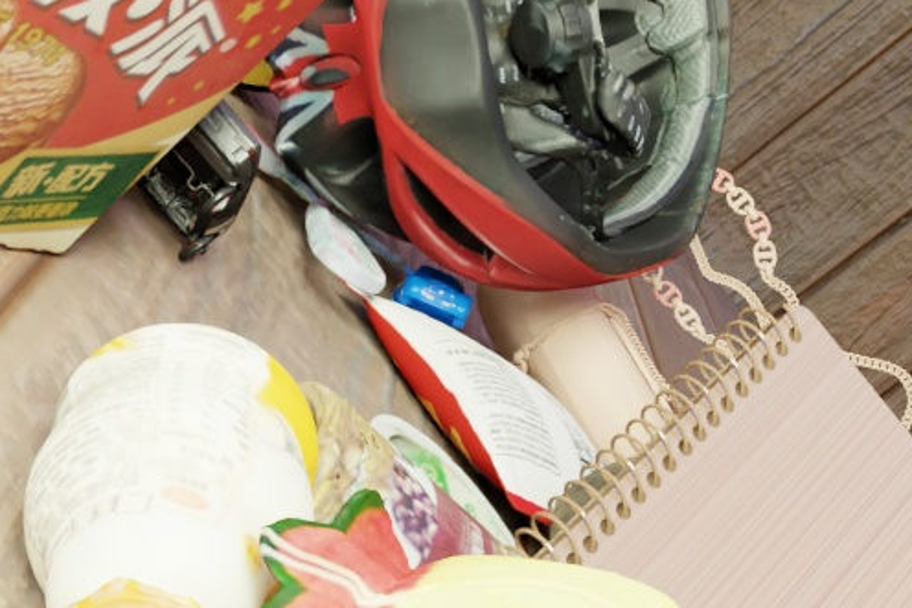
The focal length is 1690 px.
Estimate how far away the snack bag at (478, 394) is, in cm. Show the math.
Endpoints: (371, 297), (560, 494)
Physical span ≈ 11.9 cm
Apparent span = √((560 − 371)² + (494 − 297)²) = 273 px
Depth = focal length × physical span / apparent span = 1690 × 11.9 / 273 = 73.7 cm
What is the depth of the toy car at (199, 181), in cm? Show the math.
Endpoints: (166, 219), (254, 134)
Physical span ≈ 4.1 cm
Apparent span = √((254 − 166)² + (219 − 134)²) = 122 px
Depth = focal length × physical span / apparent span = 1690 × 4.1 / 122 = 56.8 cm
